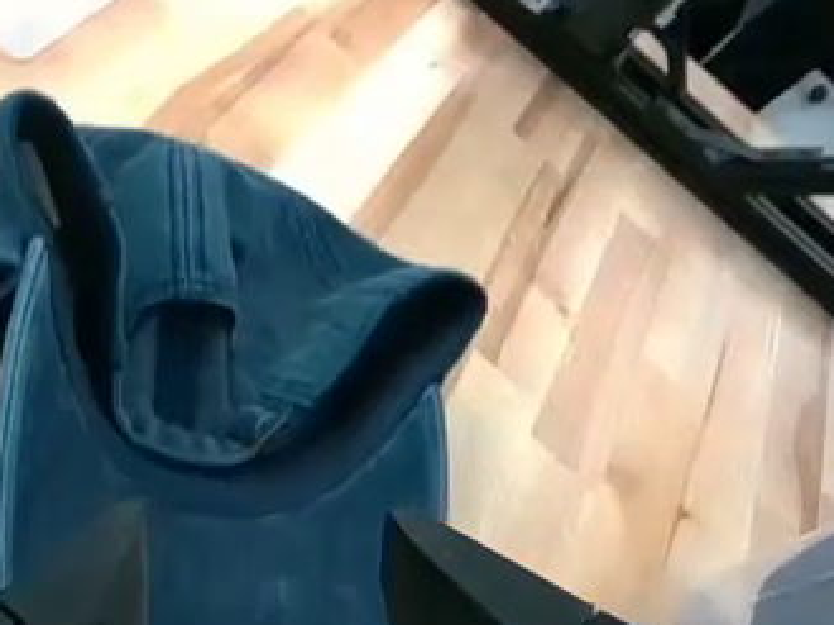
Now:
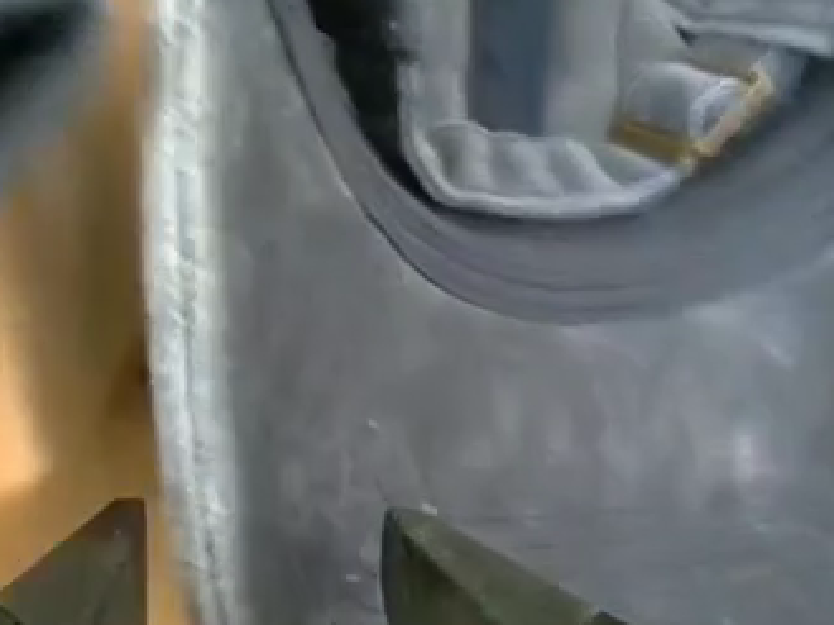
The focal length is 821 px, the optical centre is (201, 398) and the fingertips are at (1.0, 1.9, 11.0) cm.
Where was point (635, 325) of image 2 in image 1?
[231, 520]
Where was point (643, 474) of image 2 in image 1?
[231, 597]
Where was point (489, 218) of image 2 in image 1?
[157, 456]
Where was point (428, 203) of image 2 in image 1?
[126, 441]
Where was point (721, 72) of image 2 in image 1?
[272, 410]
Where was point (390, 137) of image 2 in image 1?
[109, 408]
